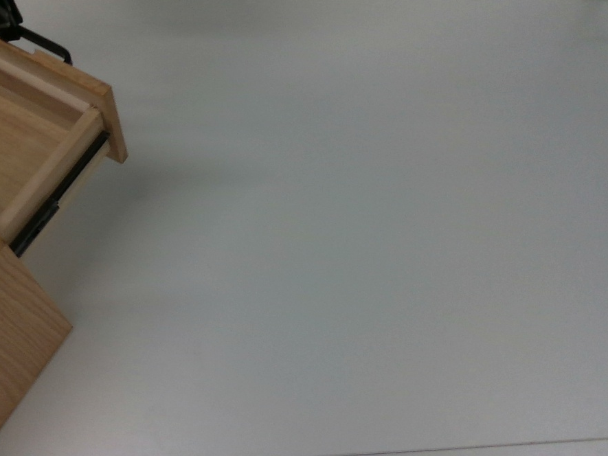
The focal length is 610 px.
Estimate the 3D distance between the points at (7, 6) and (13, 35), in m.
0.039
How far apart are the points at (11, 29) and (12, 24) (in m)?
0.007
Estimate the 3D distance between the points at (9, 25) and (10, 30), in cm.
0.8
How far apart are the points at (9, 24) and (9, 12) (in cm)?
1.7
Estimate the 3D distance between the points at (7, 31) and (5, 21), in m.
0.036
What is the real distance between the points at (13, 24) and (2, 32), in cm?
1.5
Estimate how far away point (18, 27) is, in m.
0.684
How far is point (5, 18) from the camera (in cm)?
63.6
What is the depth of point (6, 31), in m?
0.678
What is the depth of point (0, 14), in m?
0.623
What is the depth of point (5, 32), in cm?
67.9
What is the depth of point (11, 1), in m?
0.688
